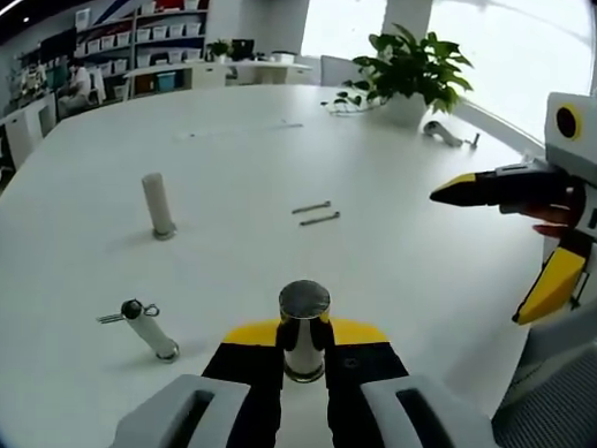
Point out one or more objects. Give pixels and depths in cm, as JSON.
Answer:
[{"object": "potted plant", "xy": [412, 75], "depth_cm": 60.3}]

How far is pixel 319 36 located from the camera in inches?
118.67

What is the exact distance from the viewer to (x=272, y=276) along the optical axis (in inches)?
8.05

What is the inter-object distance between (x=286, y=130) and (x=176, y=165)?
25.2cm

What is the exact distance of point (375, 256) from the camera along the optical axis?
0.239m

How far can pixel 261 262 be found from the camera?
0.706 ft

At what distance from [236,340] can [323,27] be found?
13.800 ft

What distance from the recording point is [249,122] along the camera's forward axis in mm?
508

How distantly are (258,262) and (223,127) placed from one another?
0.371 meters

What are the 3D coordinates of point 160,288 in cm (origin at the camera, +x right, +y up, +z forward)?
(-11.4, -5.5, 17.5)

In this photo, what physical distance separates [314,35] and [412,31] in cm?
193.6

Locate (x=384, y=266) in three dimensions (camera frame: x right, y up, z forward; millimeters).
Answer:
(84, -43, 228)

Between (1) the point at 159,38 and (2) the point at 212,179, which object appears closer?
(2) the point at 212,179

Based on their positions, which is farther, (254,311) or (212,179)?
(212,179)

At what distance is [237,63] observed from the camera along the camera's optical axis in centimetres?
248.9

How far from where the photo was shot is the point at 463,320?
7.16 inches

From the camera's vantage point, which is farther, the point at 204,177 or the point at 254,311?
the point at 204,177

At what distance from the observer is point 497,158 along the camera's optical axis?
0.740m
